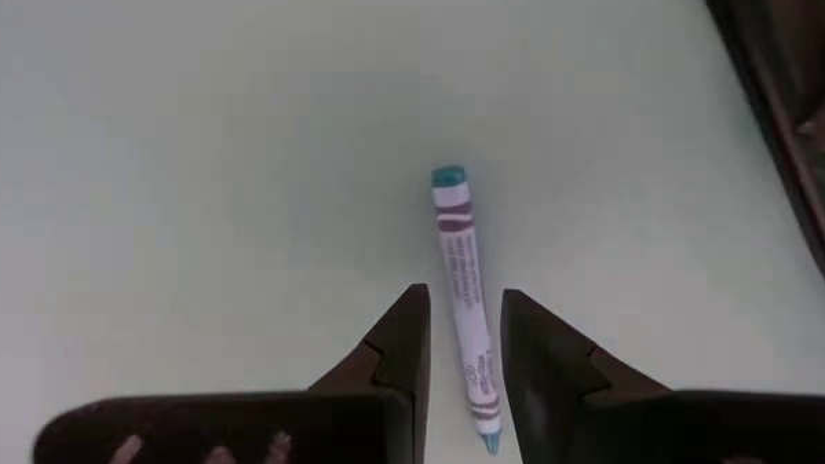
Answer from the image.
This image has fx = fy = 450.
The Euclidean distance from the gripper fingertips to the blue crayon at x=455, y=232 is 2 cm.
